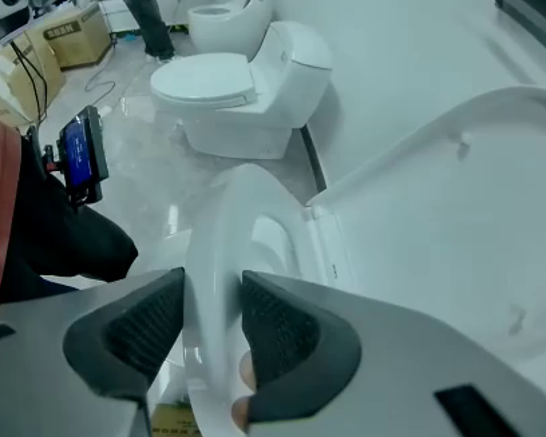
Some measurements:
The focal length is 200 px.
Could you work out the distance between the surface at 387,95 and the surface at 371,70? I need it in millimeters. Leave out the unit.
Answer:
123
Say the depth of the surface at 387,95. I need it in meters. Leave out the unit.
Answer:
0.563
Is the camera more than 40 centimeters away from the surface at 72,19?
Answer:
Yes.
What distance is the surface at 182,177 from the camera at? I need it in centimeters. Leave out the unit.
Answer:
91.1
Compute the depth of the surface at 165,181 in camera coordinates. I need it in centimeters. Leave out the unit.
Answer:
87.7
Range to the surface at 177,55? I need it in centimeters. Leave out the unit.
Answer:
119.8
